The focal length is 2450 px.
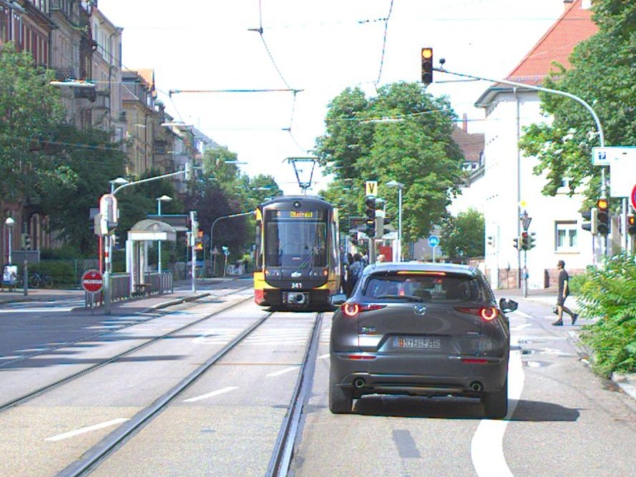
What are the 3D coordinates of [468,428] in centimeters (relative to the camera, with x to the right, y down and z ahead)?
(139, 174, 2249)

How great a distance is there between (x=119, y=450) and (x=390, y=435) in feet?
9.50

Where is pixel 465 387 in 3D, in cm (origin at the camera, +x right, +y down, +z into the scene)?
(142, 143, 2350)

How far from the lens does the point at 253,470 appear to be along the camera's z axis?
17736 millimetres

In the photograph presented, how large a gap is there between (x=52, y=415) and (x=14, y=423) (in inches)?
47.6

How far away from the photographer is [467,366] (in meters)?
23.4

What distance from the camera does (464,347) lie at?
23.4m

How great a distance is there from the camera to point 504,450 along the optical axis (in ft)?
65.1

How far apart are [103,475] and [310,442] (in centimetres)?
369

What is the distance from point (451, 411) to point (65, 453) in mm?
6834

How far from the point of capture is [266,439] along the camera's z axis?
68.6 ft

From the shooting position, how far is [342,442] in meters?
20.5

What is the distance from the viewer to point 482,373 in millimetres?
23462

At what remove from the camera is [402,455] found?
19.3 meters

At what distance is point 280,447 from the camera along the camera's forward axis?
20.0m

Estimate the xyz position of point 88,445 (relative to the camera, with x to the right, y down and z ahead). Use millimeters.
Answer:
(-1885, 1687, 20009)
